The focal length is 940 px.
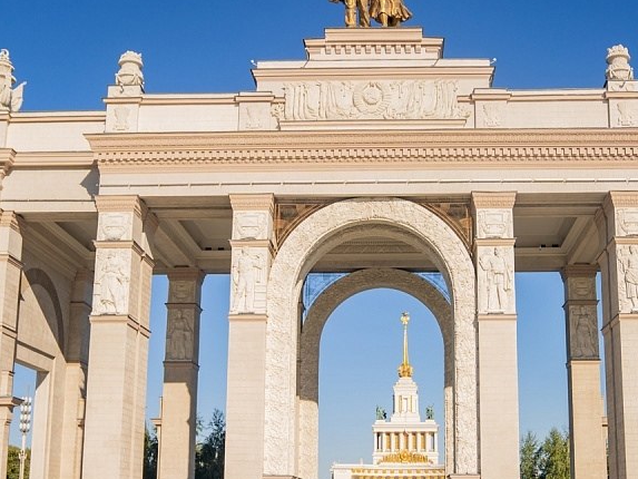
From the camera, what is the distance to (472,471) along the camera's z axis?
1105 inches

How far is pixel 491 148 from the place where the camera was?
30.2m

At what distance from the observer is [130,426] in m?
29.9

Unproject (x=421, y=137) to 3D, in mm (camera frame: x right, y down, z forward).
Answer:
(3324, -3300, 30452)

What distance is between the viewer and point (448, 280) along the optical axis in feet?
100

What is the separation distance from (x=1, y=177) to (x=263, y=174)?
359 inches

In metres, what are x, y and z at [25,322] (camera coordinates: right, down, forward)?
(-10.40, 2.96, 34.26)

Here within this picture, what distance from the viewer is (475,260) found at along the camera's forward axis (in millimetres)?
29847

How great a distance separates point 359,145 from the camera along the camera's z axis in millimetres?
30777

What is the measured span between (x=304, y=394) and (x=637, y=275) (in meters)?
13.6

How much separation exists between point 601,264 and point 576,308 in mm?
5478

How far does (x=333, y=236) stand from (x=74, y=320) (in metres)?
12.9

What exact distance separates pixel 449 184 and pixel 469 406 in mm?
7164

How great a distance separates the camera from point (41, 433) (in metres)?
35.9

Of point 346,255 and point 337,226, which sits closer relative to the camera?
point 337,226

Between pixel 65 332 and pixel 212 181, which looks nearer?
pixel 212 181

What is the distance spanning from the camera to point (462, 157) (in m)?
30.4

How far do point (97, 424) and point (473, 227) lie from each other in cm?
1334

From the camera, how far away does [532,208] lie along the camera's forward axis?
31.4 meters

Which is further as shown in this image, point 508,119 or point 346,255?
point 346,255

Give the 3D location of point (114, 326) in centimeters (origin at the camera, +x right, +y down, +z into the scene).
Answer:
(-641, 276, 3009)
